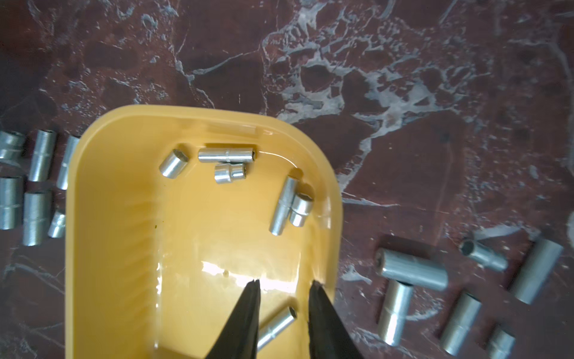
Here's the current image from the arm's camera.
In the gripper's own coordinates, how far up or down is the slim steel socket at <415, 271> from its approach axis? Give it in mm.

39 mm down

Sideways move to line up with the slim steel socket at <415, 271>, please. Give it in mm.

99 mm to the right

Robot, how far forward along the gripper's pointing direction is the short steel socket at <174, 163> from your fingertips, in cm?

~9.0 cm

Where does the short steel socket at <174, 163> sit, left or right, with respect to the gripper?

left

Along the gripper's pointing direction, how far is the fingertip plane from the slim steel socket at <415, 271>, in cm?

~4.4 cm

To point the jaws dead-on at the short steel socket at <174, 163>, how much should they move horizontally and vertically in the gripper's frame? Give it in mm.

91 mm to the left; 22 mm up

